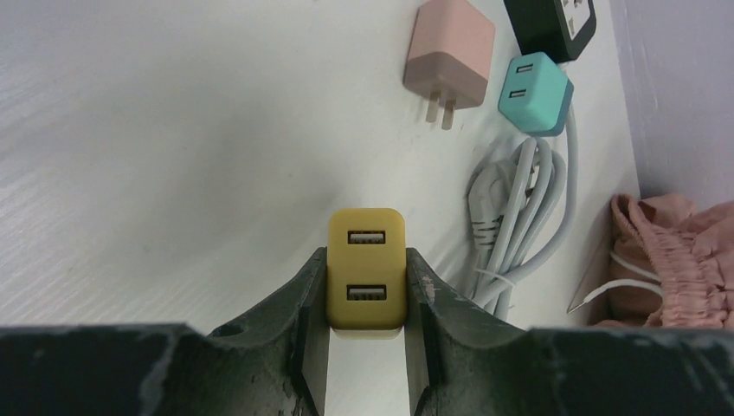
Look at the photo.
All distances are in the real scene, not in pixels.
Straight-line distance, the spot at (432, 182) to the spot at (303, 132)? Around 87 mm
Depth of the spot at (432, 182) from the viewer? Around 219 mm
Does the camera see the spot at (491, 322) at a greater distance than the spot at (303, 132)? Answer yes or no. No
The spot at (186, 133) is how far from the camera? Around 136 mm
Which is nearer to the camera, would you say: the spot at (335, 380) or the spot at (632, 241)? The spot at (335, 380)
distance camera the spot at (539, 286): Around 315 mm
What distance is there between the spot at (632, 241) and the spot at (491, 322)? Around 364 mm
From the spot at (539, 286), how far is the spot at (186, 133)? Around 290 mm
